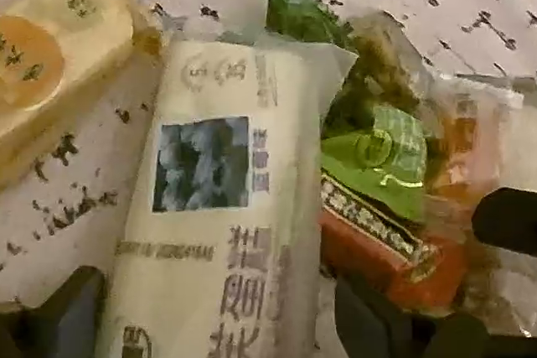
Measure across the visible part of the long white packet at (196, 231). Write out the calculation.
Physical size ≈ 4.8 cm
Endpoints: (128, 214), (317, 261)
Size in the image = √((317 - 128)² + (261 - 214)²) = 195 px
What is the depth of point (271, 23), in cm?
22.3
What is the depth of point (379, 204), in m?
0.19
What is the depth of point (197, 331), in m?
0.13
